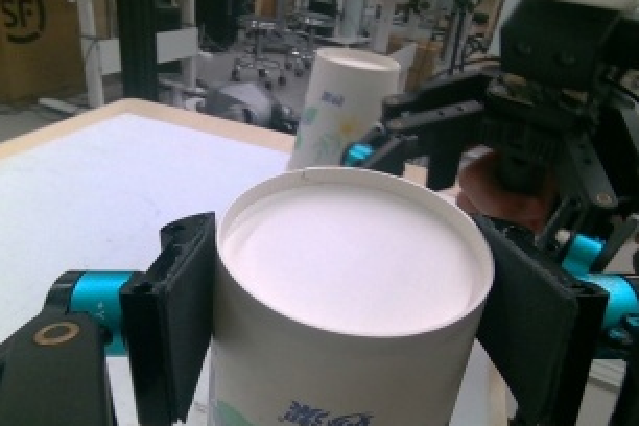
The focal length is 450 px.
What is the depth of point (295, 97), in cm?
294.8
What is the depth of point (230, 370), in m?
0.087
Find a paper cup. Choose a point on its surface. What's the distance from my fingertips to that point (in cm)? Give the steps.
Where the fingertips would meet: at (342, 266), depth ≈ 11.2 cm
Paper cup: at (358, 268), depth ≈ 8.7 cm
Ahead = object depth - fingertip depth = 8.7 - 11.2 = -2.5 cm
Right of the fingertips ≈ 0.1 cm
Down from the fingertips ≈ -0.1 cm
Straight-line distance = sqrt(ahead^2 + right^2 + down^2) = sqrt((-2.5)^2 + 0.1^2 + (-0.1)^2) = 2.5 cm
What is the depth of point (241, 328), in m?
0.082
